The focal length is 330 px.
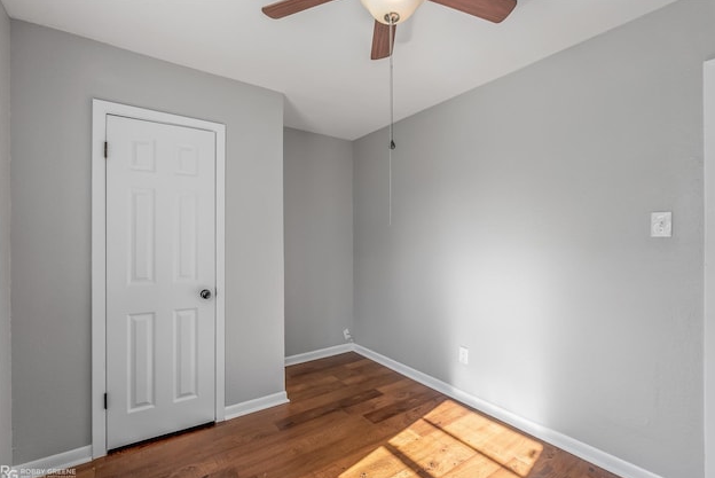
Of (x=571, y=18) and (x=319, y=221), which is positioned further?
(x=319, y=221)

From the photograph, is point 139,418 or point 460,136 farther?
point 460,136

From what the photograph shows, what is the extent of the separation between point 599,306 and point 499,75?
168 centimetres

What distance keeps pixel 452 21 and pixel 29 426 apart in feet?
10.5

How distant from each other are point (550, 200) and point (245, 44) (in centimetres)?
215

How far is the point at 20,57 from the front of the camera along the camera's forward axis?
1839 millimetres

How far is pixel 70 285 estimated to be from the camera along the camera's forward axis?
6.38 feet

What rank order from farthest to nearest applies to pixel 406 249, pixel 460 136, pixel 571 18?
pixel 406 249
pixel 460 136
pixel 571 18

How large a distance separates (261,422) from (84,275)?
150 centimetres

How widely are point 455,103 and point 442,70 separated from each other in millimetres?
463

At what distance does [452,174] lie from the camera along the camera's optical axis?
2773mm

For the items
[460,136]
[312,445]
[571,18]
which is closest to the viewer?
[571,18]

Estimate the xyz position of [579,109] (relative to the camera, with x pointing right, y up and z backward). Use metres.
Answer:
(1.34, 0.78, -2.00)

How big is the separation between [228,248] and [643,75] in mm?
2723

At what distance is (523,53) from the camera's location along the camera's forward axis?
2.11 metres

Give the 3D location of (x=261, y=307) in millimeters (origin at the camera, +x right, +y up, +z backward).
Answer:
(-749, -539, -2614)

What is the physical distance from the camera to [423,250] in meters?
3.04

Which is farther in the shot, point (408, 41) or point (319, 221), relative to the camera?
point (319, 221)

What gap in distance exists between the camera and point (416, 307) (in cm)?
312

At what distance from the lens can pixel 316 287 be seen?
3.73 meters

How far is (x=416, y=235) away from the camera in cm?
311

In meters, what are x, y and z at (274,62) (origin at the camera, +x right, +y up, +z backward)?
(-0.56, 1.19, -2.26)

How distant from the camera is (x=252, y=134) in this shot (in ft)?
8.47
